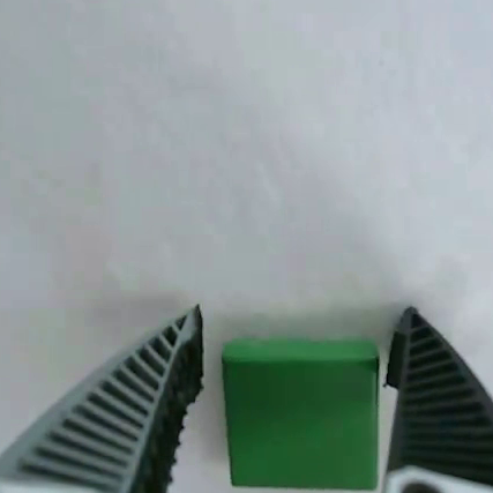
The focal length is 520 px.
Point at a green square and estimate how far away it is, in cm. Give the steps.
Position in the image: (299, 413)
Edges: (226, 413), (378, 415)
Size in the image = √((378 − 226)² + (415 − 413)²) = 152 px
True size ≈ 3.4 cm
Depth = focal length × true size ÷ size in the image = 520 × 3.4 ÷ 152 = 11.6 cm
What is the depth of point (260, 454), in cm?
12.2
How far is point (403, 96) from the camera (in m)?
0.106
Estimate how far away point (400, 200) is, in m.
0.112
